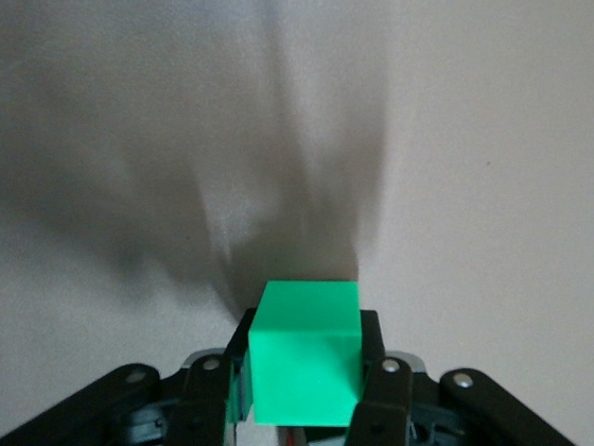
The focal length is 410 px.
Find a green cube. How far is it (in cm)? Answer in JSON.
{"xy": [307, 350], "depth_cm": 12.2}
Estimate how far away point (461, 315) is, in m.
0.191
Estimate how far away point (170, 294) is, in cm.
15.3
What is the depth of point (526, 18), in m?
0.147
